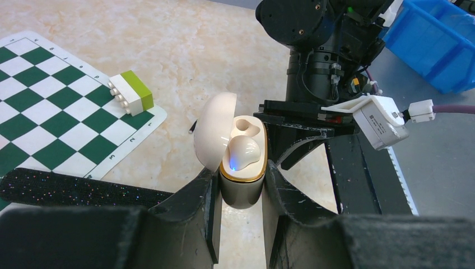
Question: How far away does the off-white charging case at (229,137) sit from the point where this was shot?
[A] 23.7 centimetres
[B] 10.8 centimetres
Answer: [B] 10.8 centimetres

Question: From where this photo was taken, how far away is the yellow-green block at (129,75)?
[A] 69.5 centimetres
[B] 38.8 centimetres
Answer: [B] 38.8 centimetres

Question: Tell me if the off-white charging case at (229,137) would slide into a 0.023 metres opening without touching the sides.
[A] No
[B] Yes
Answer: [A] No

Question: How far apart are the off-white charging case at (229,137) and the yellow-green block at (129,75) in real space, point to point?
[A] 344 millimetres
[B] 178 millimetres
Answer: [A] 344 millimetres

